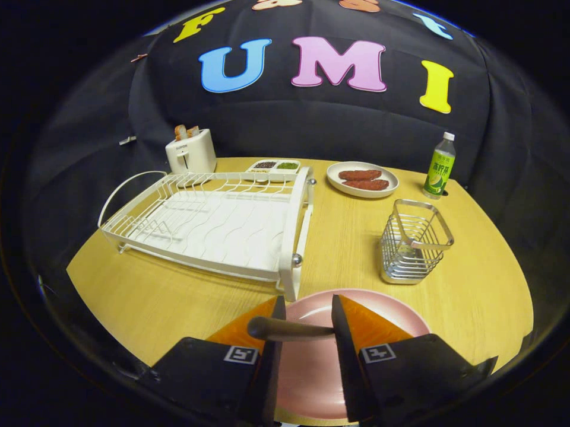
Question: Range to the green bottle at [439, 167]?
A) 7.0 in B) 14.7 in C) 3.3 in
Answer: B) 14.7 in

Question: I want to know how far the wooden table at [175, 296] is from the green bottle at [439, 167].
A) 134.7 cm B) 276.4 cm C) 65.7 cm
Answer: C) 65.7 cm

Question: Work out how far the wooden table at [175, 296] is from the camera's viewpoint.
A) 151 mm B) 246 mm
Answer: B) 246 mm

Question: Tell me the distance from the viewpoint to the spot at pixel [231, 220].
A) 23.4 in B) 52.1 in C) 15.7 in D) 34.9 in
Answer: C) 15.7 in

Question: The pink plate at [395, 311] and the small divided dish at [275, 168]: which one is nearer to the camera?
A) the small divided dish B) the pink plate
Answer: B) the pink plate

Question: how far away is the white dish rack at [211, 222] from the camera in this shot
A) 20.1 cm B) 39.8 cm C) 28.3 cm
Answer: B) 39.8 cm

